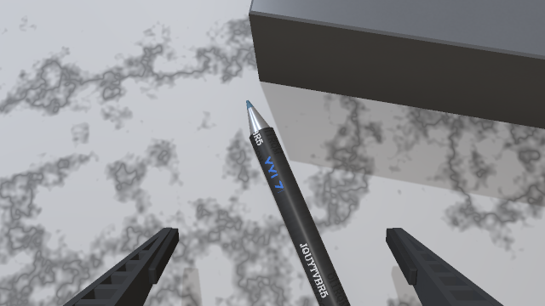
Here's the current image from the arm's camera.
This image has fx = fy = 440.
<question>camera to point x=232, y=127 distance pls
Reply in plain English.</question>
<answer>Point x=232, y=127 lies at roughly 190 mm from the camera.</answer>
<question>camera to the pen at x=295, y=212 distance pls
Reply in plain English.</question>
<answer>The pen at x=295, y=212 lies at roughly 168 mm from the camera.</answer>
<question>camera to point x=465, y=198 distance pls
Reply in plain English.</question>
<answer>Point x=465, y=198 lies at roughly 178 mm from the camera.</answer>
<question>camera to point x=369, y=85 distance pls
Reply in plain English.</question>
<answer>Point x=369, y=85 lies at roughly 176 mm from the camera.</answer>
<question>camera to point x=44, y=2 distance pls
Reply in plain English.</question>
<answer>Point x=44, y=2 lies at roughly 209 mm from the camera.</answer>
